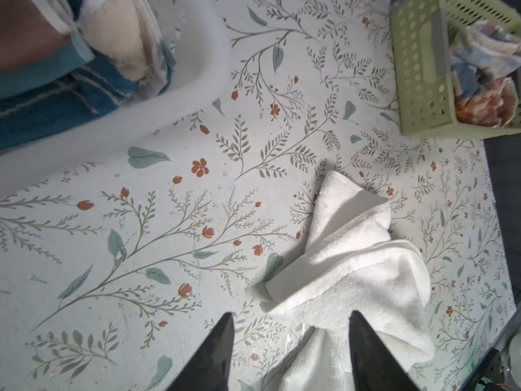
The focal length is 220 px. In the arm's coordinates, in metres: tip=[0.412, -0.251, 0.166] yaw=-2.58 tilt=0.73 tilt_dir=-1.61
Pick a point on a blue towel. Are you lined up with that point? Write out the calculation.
Blue towel: pixel (43, 99)
Spot straight below the gripper: (222, 268)
Offset right in the picture ≈ -0.129 m
Offset up in the picture ≈ 0.119 m
Picture right, in the arm's axes = (cos(yaw), sin(yaw)) = (cos(-2.58), sin(-2.58)) = (-0.846, -0.533)
Picture up, in the arm's axes = (-sin(yaw), cos(yaw)) = (0.533, -0.846)
Move = offset right * picture right + offset up * picture up = -0.129 * (-0.846, -0.533) + 0.119 * (0.533, -0.846) = (0.173, -0.032) m
Goal = tip + move = (0.412, -0.251) + (0.173, -0.032) = (0.585, -0.283) m
Length of the move = sqrt(0.173^2 + (-0.032)^2) = 0.176 m
Lined up (within 0.02 m)? 0.176 >= 0.02, so no
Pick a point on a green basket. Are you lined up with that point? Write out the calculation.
Green basket: pixel (419, 86)
Spot straight below the gripper: (222, 268)
Offset right in the picture ≈ 0.269 m
Offset up in the picture ≈ 0.232 m
Picture right, in the arm's axes = (cos(yaw), sin(yaw)) = (cos(-2.58), sin(-2.58)) = (-0.846, -0.533)
Picture up, in the arm's axes = (-sin(yaw), cos(yaw)) = (0.533, -0.846)
Move = offset right * picture right + offset up * picture up = 0.269 * (-0.846, -0.533) + 0.232 * (0.533, -0.846) = (-0.104, -0.340) m
Goal = tip + move = (0.412, -0.251) + (-0.104, -0.340) = (0.308, -0.591) m
Length of the move = sqrt((-0.104)^2 + (-0.340)^2) = 0.356 m
Lined up (within 0.02 m)? 0.356 >= 0.02, so no
